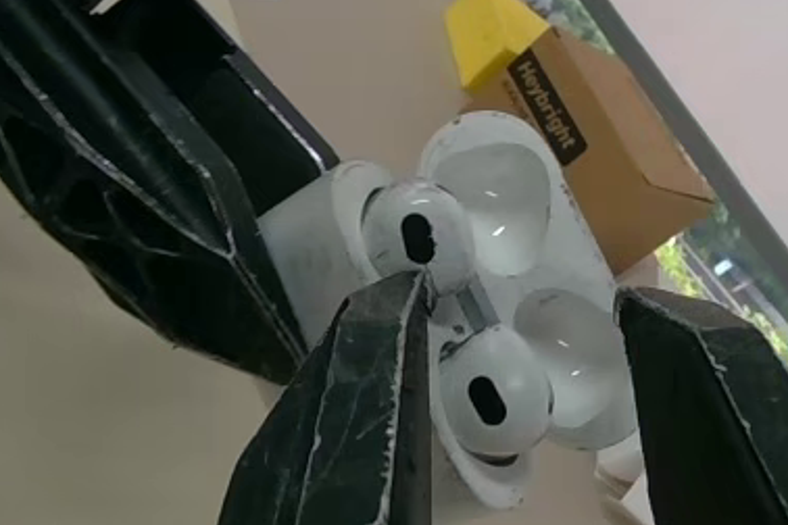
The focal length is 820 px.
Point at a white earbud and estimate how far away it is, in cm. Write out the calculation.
Pixel: (415, 223)
Opposite edges: (363, 214), (474, 251)
Span in pixels = √((474 - 363)² + (251 - 214)²) = 117 px
Real span ≈ 1.7 cm
Depth = focal length · real span / span in pixels = 820 · 1.7 / 117 = 11.9 cm
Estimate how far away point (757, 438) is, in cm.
6.6
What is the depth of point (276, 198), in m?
0.134
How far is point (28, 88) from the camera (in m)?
0.107
